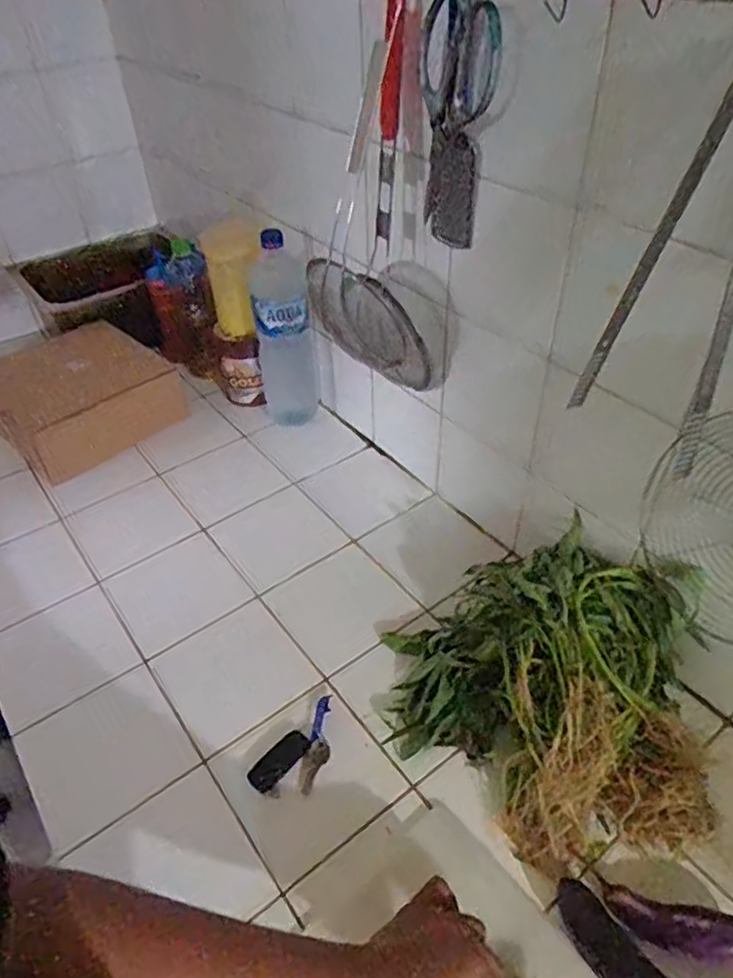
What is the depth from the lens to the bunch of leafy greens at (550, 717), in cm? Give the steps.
Edges: (576, 513), (576, 869)
True size parallel to the image plane ≈ 36.9 cm
Apparent size = 869 - 513 = 356 px
Focal length ≈ 650 px
Distance from the camera = focal length * true size / apparent size = 650 * 36.9 / 356 = 67.4 cm
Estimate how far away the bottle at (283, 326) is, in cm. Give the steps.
Edges: (271, 227), (292, 426)
True size parallel to the image plane ≈ 31.6 cm
Apparent size = sqrt((292 - 271)^2 + (426 - 227)^2) = 200 px
Distance from the camera = focal length * true size / apparent size = 650 * 31.6 / 200 = 102.7 cm
